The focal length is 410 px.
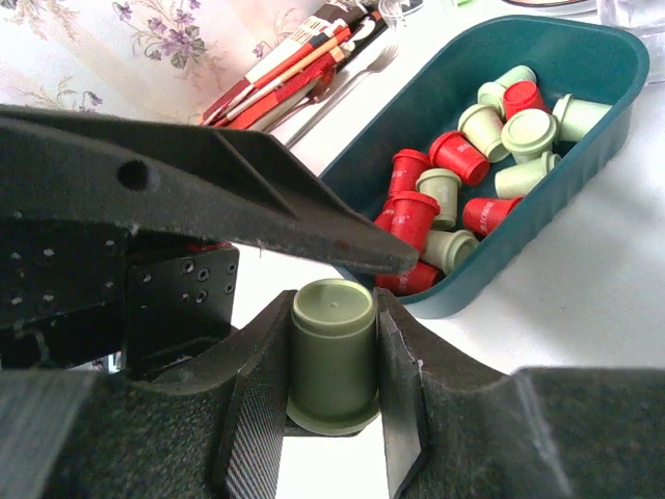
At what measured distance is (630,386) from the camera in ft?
0.108

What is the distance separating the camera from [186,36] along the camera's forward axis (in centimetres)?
61.1

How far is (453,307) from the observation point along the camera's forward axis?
283mm

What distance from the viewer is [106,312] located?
0.144 meters

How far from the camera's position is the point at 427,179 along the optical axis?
32.9 cm

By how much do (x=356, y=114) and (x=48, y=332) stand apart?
1.339ft

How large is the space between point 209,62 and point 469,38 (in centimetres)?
45.4

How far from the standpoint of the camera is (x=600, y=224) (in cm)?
27.6

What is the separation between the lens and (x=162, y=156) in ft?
0.374

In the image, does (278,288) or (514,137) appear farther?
(278,288)

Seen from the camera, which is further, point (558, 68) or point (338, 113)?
point (338, 113)

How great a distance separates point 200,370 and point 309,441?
0.874 feet

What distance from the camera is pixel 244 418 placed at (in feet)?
0.216

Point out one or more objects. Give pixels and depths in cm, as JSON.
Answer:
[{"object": "green capsule", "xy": [333, 349], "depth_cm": 11.3}]

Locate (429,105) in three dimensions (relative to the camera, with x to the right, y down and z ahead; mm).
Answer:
(86, -134, 371)

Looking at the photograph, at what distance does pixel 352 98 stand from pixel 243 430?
1.579ft

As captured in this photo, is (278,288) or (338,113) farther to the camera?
(338,113)

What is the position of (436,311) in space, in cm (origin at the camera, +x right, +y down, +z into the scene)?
(6.9, 4.0, 27.6)
